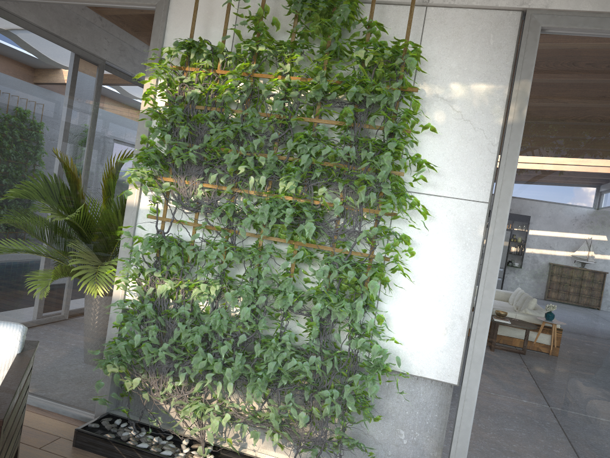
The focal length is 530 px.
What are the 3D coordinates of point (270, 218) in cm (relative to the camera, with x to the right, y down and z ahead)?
(-18, -5, 277)

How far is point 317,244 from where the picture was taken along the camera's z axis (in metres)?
2.76

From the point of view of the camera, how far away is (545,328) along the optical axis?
2605 millimetres

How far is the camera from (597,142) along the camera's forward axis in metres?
2.55

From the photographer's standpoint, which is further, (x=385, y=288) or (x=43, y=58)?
(x=43, y=58)

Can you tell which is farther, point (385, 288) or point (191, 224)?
point (191, 224)

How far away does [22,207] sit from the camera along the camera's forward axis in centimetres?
345

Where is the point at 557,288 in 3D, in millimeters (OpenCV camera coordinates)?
(1239, 294, 2593)

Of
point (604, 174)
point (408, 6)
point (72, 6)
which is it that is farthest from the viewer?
point (72, 6)

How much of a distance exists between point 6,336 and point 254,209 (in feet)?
4.27

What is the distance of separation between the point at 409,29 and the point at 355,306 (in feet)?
4.63

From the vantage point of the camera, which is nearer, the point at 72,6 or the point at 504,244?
the point at 504,244

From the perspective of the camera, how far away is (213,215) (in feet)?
9.35

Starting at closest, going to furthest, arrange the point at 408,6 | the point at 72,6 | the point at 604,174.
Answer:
the point at 604,174 < the point at 408,6 < the point at 72,6

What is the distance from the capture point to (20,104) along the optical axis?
347 cm

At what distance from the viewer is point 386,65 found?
2.60 metres

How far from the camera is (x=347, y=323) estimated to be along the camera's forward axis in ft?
8.73

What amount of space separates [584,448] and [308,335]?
1.46m

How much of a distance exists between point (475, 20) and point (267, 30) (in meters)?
1.09

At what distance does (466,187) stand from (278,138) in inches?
39.4

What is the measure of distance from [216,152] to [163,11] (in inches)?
38.2

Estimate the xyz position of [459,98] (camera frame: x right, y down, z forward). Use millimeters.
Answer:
(792, -667, 2707)

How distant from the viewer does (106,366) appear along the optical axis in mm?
2957
